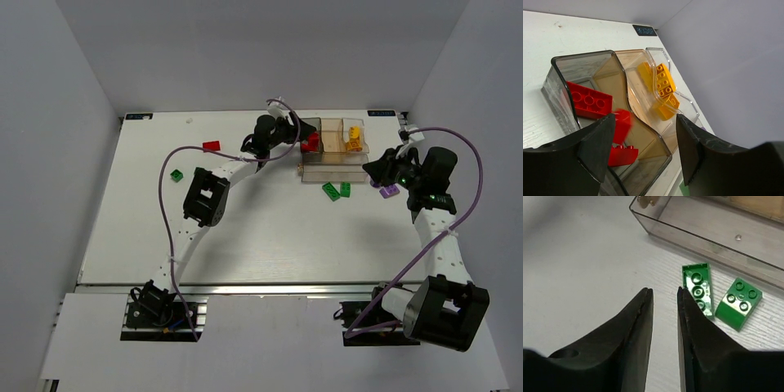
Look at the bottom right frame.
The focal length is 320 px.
Q1. If I'm looking through this camera, how far away is the surface at 761,207?
A1. About 36.2 cm.

Q2. I want to know how far the surface at 561,251 is from the camera.
A2. It's about 45.0 cm away.

Q3. Find the distance between the surface at 559,291 and the camera.
A3. Roughly 43.4 cm from the viewpoint.

Q4. The surface at 556,332 — depth?
A4. It's 41.7 cm away.

Q5. The surface at 719,301 — depth?
A5. Depth: 36.1 cm.

Q6. What's the z-distance of the surface at 711,233 from the camera?
A6. 38.8 cm or so.

Q7. Can you tell how far the surface at 776,253 is from the camera?
A7. Roughly 35.6 cm.

